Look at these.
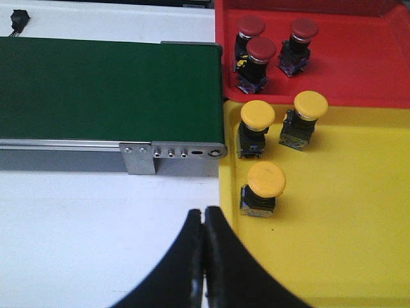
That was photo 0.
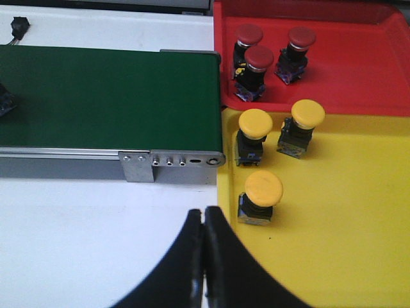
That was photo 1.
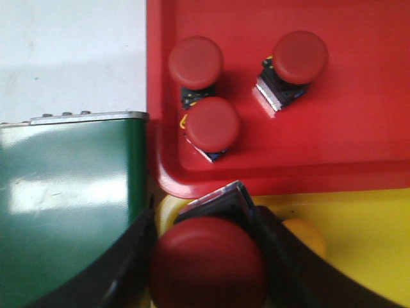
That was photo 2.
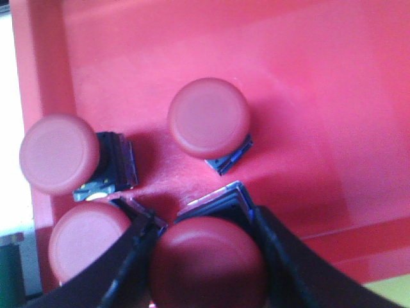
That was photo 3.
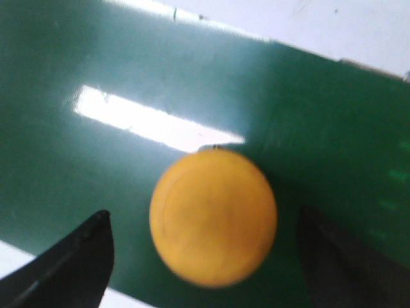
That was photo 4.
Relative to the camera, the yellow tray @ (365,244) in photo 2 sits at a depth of 27.3 centimetres.
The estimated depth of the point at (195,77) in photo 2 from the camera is 21.7 centimetres.
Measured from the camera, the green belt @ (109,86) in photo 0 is 36.2 centimetres away.
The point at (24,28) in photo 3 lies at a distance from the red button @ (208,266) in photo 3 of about 20.8 centimetres.
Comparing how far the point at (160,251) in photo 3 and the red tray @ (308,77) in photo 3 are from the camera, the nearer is the point at (160,251) in photo 3.
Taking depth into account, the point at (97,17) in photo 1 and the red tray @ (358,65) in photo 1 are 44.5 centimetres apart.
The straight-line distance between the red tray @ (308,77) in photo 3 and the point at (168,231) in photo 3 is 16.4 centimetres.
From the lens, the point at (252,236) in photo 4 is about 11.3 centimetres away.
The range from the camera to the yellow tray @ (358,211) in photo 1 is 37.6 centimetres.
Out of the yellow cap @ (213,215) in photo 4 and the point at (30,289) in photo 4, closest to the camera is the point at (30,289) in photo 4.
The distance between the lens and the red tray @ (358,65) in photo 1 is 51.2 centimetres.
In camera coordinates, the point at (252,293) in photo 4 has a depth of 15.9 centimetres.
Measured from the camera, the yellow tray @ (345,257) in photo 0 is 34.0 centimetres away.
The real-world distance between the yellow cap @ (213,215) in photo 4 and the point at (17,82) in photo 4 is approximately 14.0 centimetres.
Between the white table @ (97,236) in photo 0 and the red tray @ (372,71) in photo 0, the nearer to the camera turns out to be the white table.
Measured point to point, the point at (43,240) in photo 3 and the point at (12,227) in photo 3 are 5.4 centimetres apart.
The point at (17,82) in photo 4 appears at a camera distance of 17.8 centimetres.
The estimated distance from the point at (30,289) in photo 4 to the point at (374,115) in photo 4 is 15.8 centimetres.
